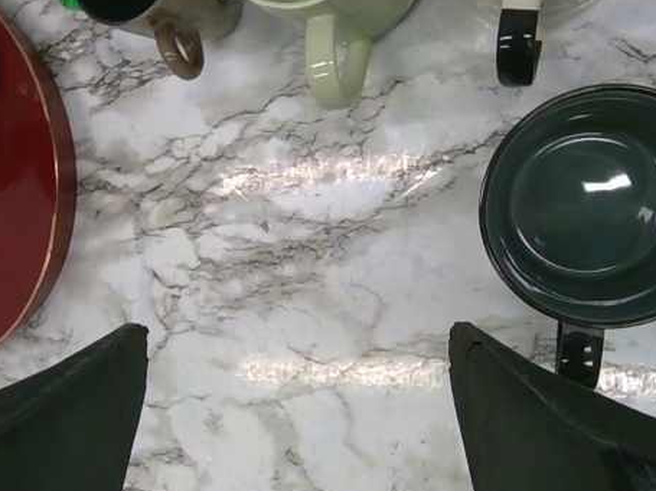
At what distance from the camera does the surface at (348, 340) appear in metres?

The depth is 0.345 metres.

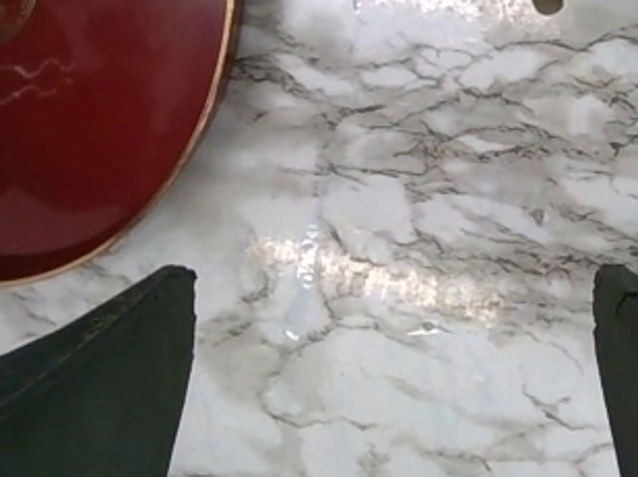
At what distance from the camera does the surface at (83, 199) appear in metres?

The depth is 0.410 metres.

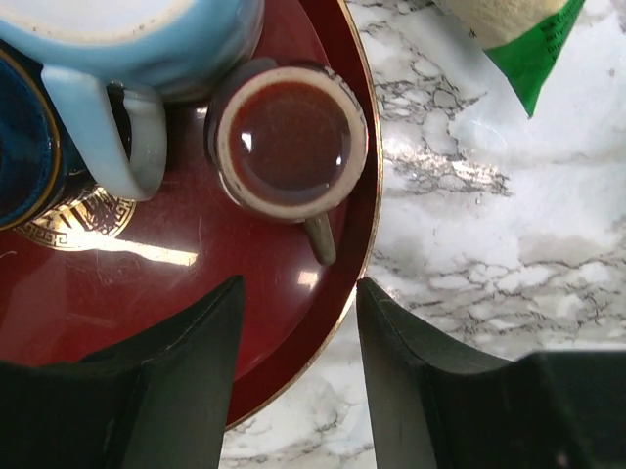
At what distance from the camera does the surface at (508, 240) appear in metres?

The depth is 0.225 metres.

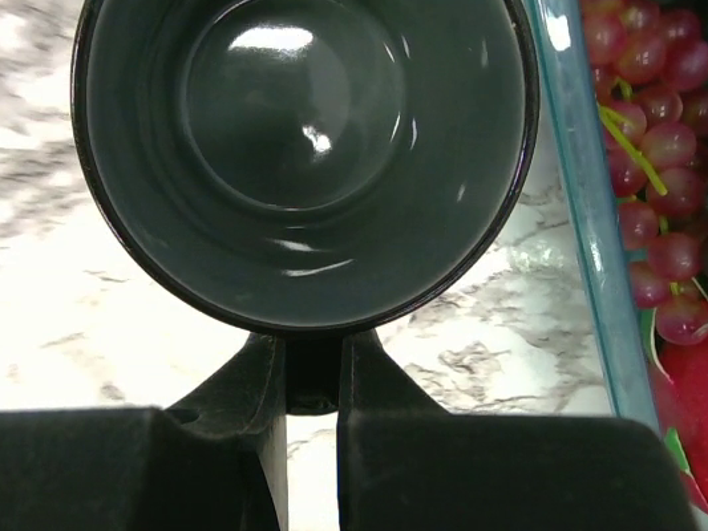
At what distance from the camera does the surface at (314, 430) appear in metres?

The depth is 0.297 metres.

